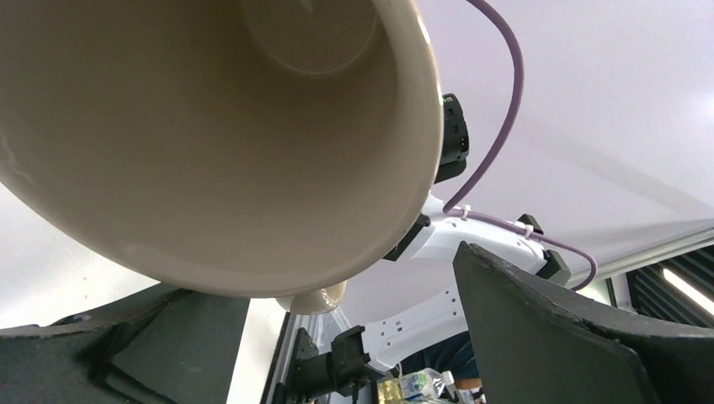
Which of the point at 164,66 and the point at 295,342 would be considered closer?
the point at 164,66

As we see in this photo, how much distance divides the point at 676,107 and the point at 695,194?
22.7 centimetres

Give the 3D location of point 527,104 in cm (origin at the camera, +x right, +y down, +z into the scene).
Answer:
(33.4, -20.3, 73.7)

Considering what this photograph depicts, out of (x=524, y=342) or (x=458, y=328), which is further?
(x=458, y=328)

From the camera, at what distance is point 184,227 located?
99 millimetres

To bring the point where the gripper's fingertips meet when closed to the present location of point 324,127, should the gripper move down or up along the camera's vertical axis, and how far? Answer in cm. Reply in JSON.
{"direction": "up", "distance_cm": 4.9}

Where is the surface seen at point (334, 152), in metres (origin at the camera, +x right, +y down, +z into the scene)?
(-0.010, -0.019, 0.133)

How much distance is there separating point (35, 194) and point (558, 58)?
2.697 feet

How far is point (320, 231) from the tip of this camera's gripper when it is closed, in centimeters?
4.6

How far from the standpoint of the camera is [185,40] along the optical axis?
0.438ft

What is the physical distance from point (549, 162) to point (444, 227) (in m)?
0.528

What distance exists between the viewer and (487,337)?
0.113m

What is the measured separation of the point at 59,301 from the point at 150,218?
29.2 centimetres

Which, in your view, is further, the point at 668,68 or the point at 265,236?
the point at 668,68

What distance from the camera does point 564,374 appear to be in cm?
7.2

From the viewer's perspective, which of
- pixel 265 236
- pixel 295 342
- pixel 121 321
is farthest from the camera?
pixel 295 342

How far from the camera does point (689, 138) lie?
780 mm

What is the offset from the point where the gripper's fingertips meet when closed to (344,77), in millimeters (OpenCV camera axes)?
(-7, -77, 19)

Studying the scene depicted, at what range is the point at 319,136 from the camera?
0.142 metres

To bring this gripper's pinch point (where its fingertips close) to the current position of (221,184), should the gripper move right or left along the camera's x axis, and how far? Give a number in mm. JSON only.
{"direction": "left", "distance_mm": 44}

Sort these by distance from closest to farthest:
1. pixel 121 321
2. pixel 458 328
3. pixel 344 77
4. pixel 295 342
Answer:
1. pixel 121 321
2. pixel 344 77
3. pixel 458 328
4. pixel 295 342

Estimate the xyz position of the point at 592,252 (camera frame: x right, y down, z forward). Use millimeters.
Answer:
(561, 115, 885)

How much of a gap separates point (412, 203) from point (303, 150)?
0.228 feet

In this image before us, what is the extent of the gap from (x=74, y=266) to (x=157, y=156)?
0.298 m

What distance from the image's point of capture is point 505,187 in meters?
0.814

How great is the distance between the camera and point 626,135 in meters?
0.772

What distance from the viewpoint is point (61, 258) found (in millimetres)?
316
